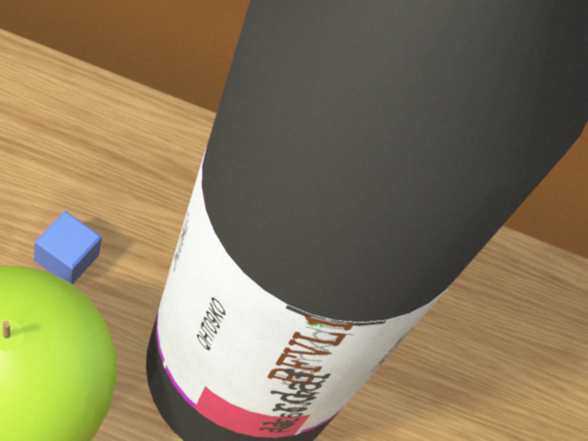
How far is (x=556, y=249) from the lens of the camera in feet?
1.676

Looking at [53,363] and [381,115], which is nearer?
[381,115]

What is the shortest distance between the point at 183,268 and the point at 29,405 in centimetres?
7.2

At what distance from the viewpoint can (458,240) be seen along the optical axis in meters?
0.250

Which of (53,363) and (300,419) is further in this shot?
(300,419)

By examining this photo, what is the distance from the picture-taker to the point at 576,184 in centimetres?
146.3

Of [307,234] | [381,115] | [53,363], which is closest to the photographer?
[381,115]

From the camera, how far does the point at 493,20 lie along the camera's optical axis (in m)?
0.201

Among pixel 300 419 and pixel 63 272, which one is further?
pixel 63 272

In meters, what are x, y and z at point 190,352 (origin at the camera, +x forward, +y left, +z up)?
(0.353, 0.037, -0.047)

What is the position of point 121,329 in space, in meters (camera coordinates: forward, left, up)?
(0.435, 0.075, -0.048)

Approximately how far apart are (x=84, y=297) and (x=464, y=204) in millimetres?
193

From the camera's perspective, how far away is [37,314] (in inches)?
13.87

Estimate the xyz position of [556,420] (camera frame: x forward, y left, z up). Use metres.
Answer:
(0.464, -0.122, -0.093)

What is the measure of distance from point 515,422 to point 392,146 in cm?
27.7

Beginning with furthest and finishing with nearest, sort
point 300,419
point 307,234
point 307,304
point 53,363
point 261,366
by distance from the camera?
1. point 300,419
2. point 53,363
3. point 261,366
4. point 307,304
5. point 307,234

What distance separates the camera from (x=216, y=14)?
1456 millimetres

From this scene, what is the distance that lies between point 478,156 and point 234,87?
6.8 cm

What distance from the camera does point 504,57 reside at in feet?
0.675

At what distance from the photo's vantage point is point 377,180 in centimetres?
22.4

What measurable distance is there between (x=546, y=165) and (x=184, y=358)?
0.574 feet

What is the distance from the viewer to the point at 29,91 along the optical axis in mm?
482

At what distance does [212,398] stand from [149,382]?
2.52 inches
